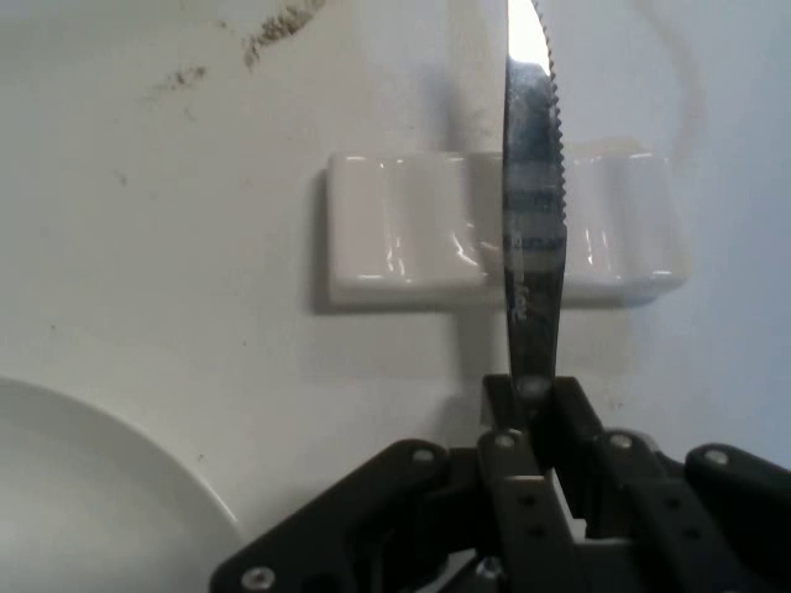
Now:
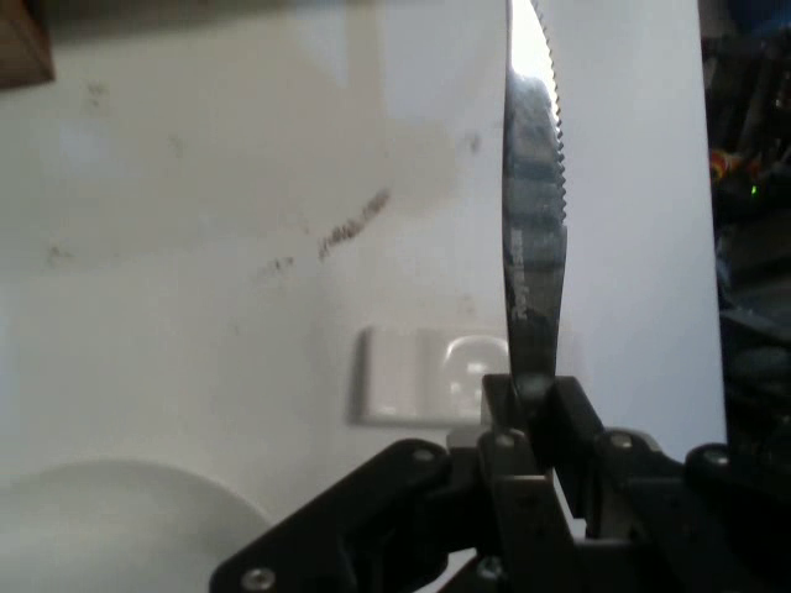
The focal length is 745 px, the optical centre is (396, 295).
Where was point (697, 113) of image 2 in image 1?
out of view
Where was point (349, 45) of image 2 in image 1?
out of view
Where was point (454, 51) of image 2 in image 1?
out of view
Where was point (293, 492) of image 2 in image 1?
[231, 417]
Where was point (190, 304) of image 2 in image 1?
[50, 143]
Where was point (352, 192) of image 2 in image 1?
out of view
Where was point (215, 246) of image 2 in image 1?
[84, 55]
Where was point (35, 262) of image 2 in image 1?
out of view
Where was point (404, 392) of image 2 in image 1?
[390, 247]
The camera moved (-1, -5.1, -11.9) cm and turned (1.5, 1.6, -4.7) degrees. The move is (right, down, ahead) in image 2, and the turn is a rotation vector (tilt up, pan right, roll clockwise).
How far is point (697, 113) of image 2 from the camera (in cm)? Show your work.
Same point in image 1: out of view, so can't triangulate
Depth by eye ~ 39.1 cm
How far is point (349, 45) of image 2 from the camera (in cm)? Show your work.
Same point in image 1: out of view, so can't triangulate
Depth by eye ~ 36.8 cm
